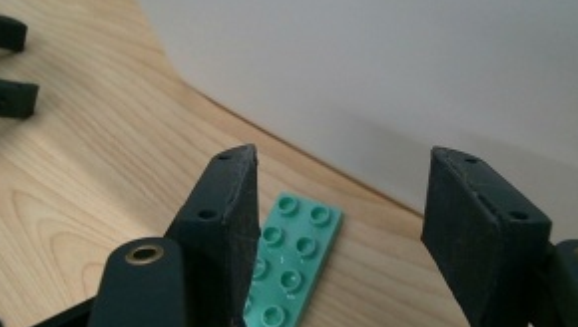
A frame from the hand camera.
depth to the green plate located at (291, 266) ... 18.3 cm
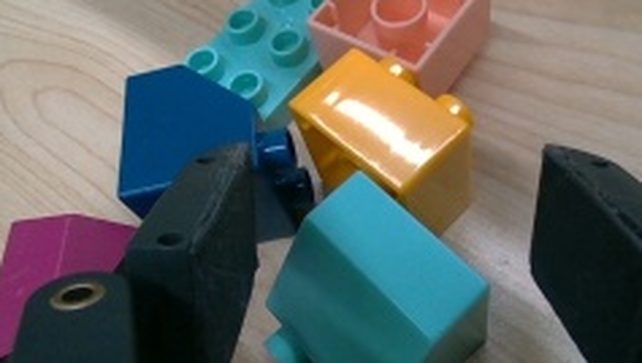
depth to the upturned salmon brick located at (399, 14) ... 14.3 cm
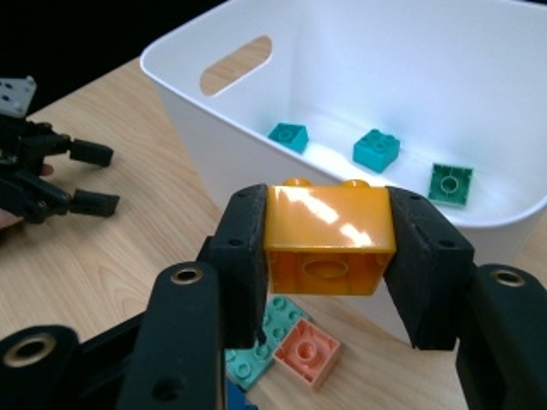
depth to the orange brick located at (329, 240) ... 9.2 cm
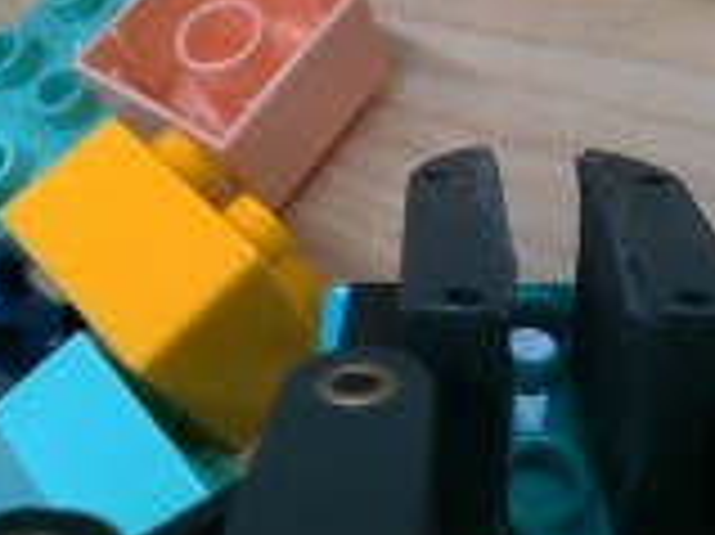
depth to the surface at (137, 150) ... 12.3 cm
